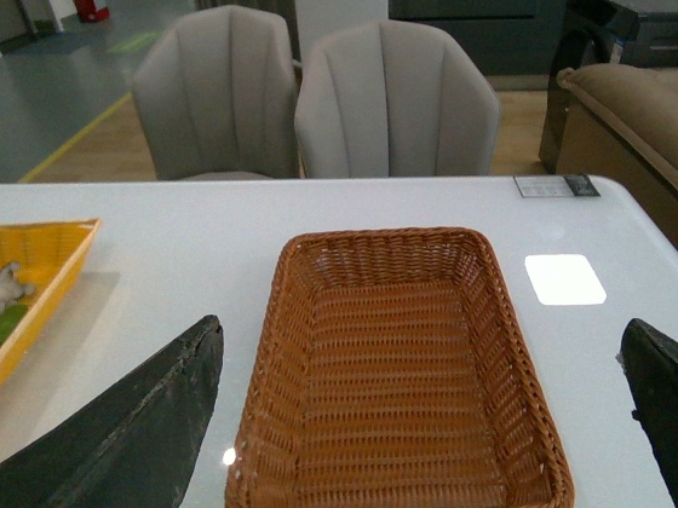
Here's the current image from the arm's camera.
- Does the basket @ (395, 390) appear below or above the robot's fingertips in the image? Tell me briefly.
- The basket @ (395, 390) appears below the robot's fingertips in the image.
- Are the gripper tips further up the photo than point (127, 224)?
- No.
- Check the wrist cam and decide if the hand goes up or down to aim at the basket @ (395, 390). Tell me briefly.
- Go down.
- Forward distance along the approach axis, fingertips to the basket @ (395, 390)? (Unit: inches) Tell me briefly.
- 9.8 inches more.
